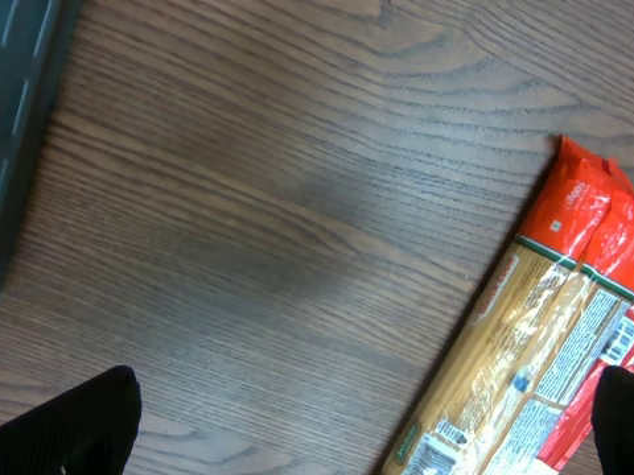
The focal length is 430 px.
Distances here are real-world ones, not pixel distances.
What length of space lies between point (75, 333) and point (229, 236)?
0.112 m

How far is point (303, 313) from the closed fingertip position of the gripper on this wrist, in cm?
18.0

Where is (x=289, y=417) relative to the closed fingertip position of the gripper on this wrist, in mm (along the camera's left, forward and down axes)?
(26, 193, 86)

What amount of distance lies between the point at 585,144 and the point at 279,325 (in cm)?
22.5

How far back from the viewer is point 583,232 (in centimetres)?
23.1

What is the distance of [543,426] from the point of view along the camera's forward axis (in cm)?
25.4

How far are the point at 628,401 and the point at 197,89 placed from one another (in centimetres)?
24.3

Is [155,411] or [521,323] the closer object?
[521,323]

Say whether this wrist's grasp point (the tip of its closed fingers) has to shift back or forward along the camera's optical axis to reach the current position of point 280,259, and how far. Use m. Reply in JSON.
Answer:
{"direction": "forward", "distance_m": 0.172}

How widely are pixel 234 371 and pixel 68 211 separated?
0.137 metres

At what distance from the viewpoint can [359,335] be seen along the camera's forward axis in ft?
0.908

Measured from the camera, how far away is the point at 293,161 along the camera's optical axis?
0.255m

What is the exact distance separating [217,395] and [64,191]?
0.153m

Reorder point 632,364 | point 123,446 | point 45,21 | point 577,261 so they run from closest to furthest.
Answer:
point 123,446 → point 45,21 → point 577,261 → point 632,364

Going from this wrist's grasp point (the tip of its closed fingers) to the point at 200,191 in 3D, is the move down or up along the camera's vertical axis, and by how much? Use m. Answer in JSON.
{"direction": "up", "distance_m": 0.061}

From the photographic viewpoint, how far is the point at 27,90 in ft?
0.702

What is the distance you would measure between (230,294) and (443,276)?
0.440 ft

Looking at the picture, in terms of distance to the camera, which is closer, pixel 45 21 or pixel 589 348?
pixel 45 21

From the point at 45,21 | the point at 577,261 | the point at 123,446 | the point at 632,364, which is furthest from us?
the point at 632,364

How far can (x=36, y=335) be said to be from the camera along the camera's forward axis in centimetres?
27.6

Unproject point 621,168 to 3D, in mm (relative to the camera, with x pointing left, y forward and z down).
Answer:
(-197, 257, -45)

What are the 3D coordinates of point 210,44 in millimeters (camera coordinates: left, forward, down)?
(58, 243, -107)

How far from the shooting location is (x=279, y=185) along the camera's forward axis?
0.258 metres

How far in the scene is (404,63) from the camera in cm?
24.5

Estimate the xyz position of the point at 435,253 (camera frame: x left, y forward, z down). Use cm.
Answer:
(-7.5, 26.7, 1.0)

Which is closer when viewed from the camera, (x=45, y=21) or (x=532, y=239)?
(x=45, y=21)

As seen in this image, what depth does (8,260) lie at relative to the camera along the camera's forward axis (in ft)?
0.871
